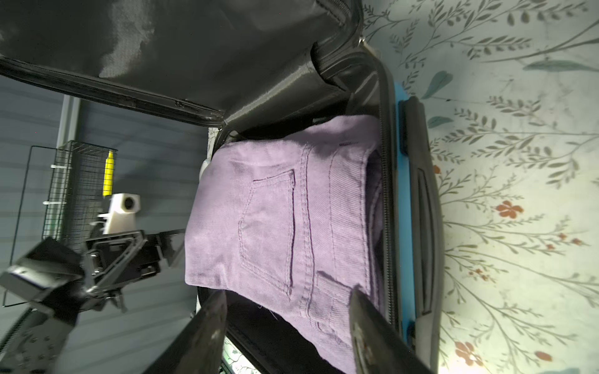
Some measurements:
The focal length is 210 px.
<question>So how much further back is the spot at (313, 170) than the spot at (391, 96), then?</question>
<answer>The spot at (313, 170) is 1.6 in farther back.</answer>
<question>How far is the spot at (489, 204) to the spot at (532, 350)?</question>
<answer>It's about 4.2 in.</answer>
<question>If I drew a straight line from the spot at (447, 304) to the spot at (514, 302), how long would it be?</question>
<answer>I'd say 1.9 in.</answer>
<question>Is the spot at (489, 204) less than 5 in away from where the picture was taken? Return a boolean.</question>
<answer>False</answer>
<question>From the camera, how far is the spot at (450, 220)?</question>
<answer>8.2 in, roughly.</answer>
